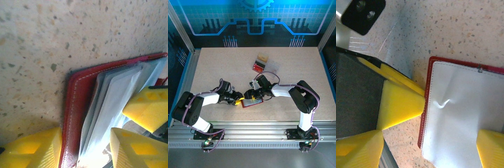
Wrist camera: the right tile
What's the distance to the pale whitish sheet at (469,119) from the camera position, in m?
about 0.109 m
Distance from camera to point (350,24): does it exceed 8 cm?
yes
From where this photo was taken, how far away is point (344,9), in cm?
about 11.0 cm
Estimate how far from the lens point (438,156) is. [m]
about 0.138 m
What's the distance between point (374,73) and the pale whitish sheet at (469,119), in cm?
about 8.0 cm
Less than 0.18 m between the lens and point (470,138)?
yes
